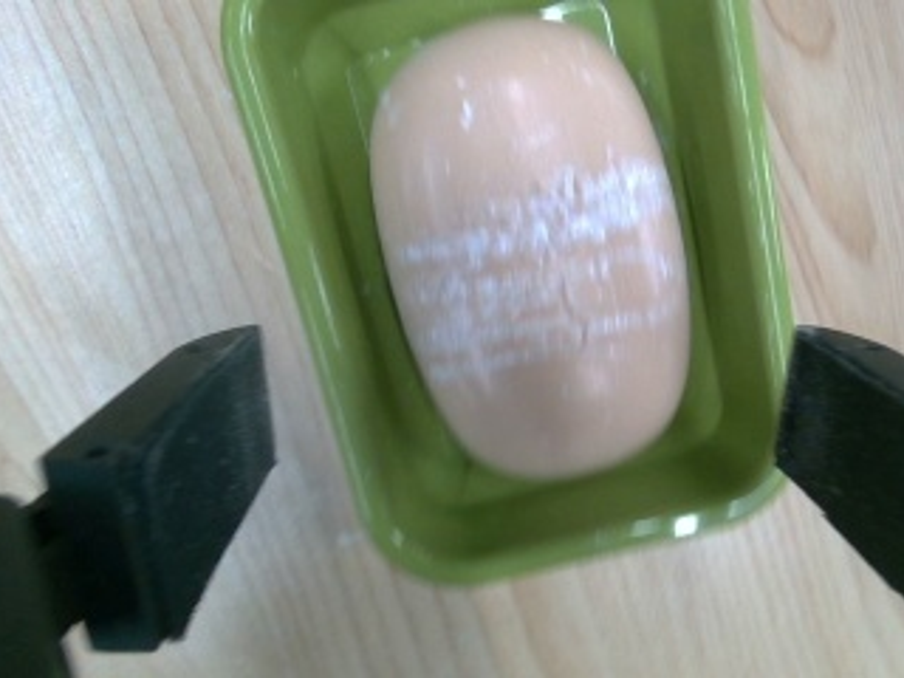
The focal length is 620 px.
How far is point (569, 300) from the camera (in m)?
0.11
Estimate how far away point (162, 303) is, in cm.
14.7
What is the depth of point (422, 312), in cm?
11.3
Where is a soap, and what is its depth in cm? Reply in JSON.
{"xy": [529, 238], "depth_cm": 10.7}
